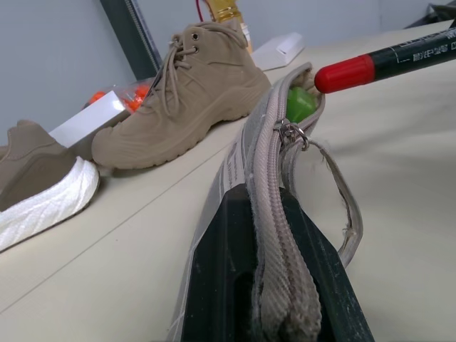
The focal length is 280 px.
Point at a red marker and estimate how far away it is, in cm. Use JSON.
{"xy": [434, 49], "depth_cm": 16.6}
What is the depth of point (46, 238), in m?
0.29
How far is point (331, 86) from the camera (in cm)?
17.1
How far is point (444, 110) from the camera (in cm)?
24.3
